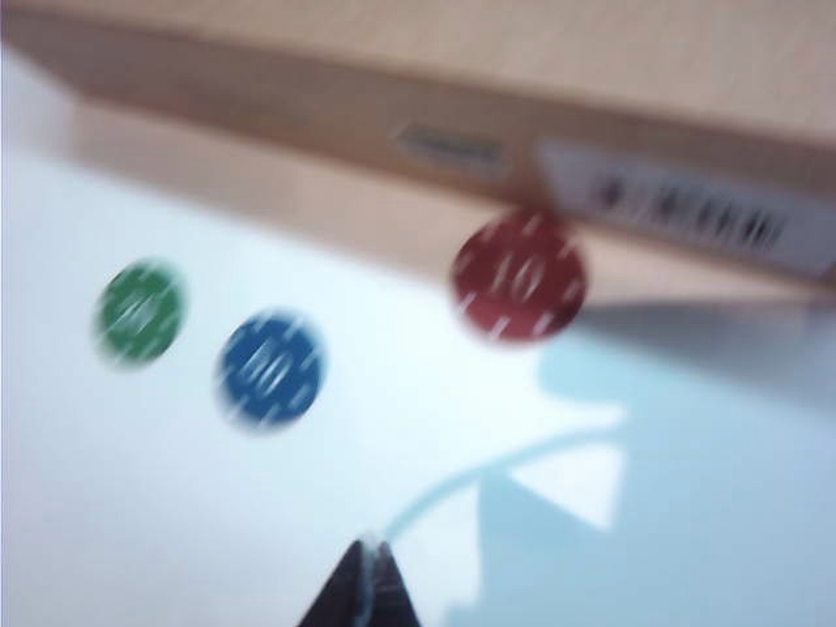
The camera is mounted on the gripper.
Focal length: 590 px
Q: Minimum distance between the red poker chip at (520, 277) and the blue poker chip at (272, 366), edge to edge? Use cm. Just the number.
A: 5
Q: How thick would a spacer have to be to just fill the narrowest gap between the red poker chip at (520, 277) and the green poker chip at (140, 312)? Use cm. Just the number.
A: 10
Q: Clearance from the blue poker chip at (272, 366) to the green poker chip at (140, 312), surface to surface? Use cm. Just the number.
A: 2
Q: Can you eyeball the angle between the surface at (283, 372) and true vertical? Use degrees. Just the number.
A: 88
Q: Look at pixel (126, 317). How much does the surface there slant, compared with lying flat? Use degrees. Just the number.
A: 1
